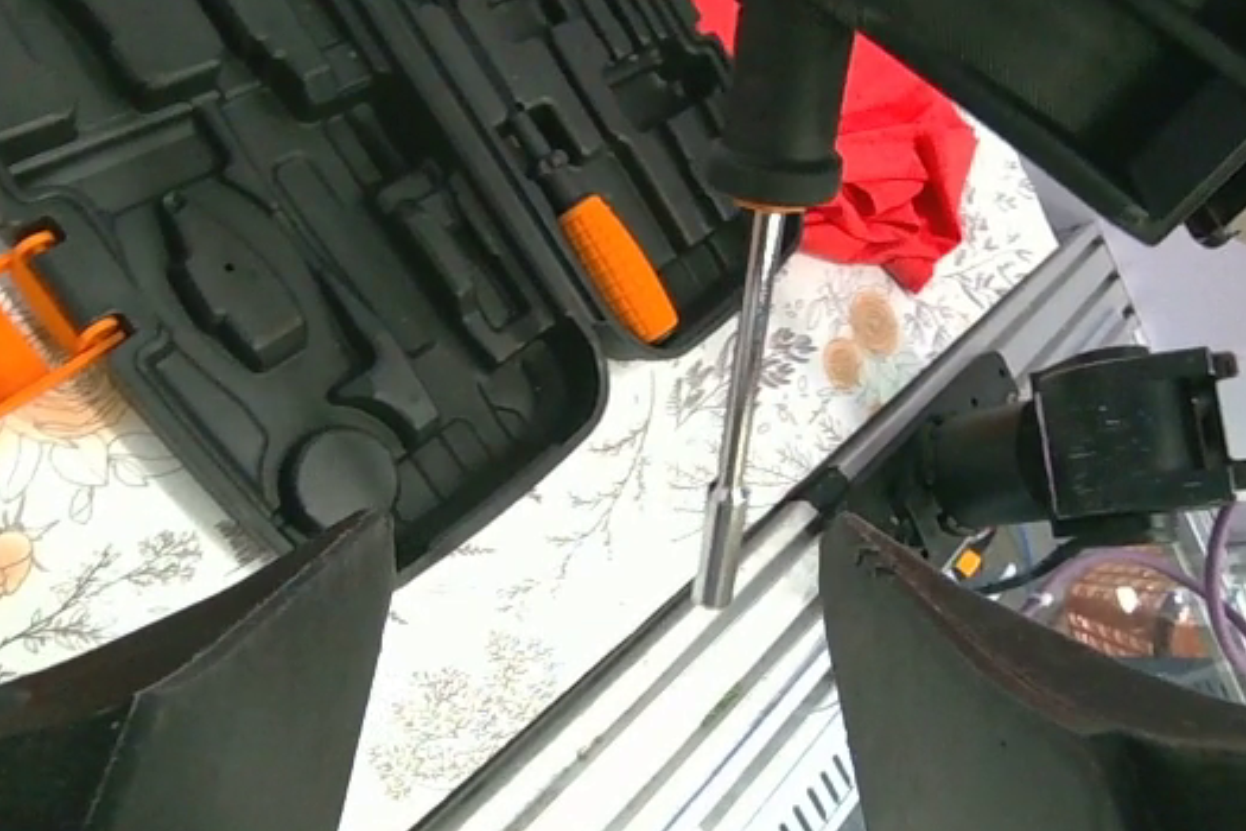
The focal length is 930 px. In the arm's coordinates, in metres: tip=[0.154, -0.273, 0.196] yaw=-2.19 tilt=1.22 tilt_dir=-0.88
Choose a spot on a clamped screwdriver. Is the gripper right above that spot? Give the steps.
Clamped screwdriver: pixel (774, 162)
Where the gripper would land: (263, 597)
Gap right in the image ≈ 0.022 m
Gap up in the image ≈ 0.065 m
Image right, in the arm's axes = (cos(yaw), sin(yaw)) = (cos(-2.19), sin(-2.19)) = (-0.580, -0.814)
Image up, in the arm's axes = (-sin(yaw), cos(yaw)) = (0.814, -0.580)
Move = gap right · image right + gap up · image up = 0.022 · (-0.580, -0.814) + 0.065 · (0.814, -0.580) = (0.040, -0.056) m
New position = tip + move = (0.154, -0.273) + (0.040, -0.056) = (0.194, -0.329) m
Distance to move = √(0.040² + (-0.056)²) = 0.069 m
Lined up (within 0.02 m)? 0.069 ≥ 0.02, so no
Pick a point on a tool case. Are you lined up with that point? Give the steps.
Tool case: pixel (290, 96)
Where the gripper would land: (263, 597)
Gap right in the image ≈ -0.014 m (measured in the arm's xy plane; from this camera angle, the point appears right of the landing spot)
Gap up in the image ≈ 0.167 m
Image right, in the arm's axes = (cos(yaw), sin(yaw)) = (cos(-2.19), sin(-2.19)) = (-0.580, -0.814)
Image up, in the arm's axes = (-sin(yaw), cos(yaw)) = (0.814, -0.580)
Move = gap right · image right + gap up · image up = -0.014 · (-0.580, -0.814) + 0.167 · (0.814, -0.580) = (0.144, -0.085) m
New position = tip + move = (0.154, -0.273) + (0.144, -0.085) = (0.298, -0.358) m
Distance to move = √(0.144² + (-0.085)²) = 0.167 m
Lined up (within 0.02 m)? 0.167 ≥ 0.02, so no
